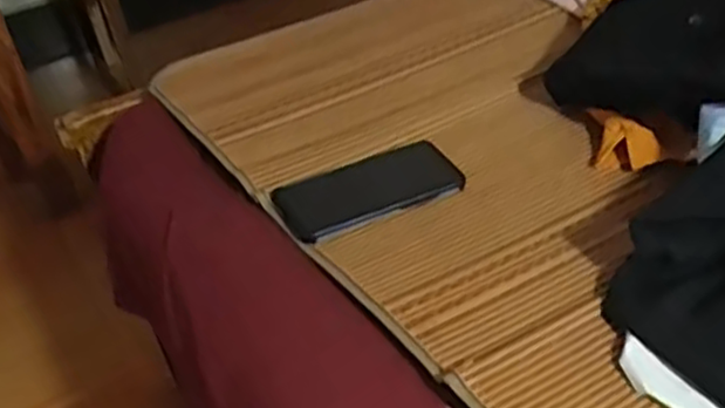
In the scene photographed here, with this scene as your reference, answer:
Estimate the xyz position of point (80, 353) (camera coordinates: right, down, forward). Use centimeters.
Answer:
(-42.1, 22.6, 120.6)

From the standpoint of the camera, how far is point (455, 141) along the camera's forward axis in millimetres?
771

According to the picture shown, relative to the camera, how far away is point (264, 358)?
609 millimetres

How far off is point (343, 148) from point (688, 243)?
33.5 centimetres

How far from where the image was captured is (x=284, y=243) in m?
0.687

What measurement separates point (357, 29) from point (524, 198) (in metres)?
0.361

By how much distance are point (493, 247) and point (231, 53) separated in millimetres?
428

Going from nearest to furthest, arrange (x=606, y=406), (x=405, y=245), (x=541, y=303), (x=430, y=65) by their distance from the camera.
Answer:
(x=606, y=406)
(x=541, y=303)
(x=405, y=245)
(x=430, y=65)

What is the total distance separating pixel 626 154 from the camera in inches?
27.63

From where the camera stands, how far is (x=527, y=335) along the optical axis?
556 mm

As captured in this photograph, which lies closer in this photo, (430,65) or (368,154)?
(368,154)

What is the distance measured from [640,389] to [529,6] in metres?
0.563

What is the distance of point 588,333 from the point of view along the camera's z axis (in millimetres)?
554

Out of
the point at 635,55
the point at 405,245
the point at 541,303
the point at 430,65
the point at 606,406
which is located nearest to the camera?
the point at 606,406

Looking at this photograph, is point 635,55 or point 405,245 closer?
point 405,245

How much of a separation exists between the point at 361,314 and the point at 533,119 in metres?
0.297

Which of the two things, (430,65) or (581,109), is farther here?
(430,65)

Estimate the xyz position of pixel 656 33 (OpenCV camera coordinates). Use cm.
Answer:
(27.6, -15.8, 74.7)

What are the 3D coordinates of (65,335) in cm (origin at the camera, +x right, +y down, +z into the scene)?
(-45.0, 20.3, 122.7)

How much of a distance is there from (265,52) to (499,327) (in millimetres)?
480

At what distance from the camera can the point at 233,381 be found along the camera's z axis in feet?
2.031

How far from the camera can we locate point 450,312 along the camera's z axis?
583mm

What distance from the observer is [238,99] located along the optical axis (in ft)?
2.890
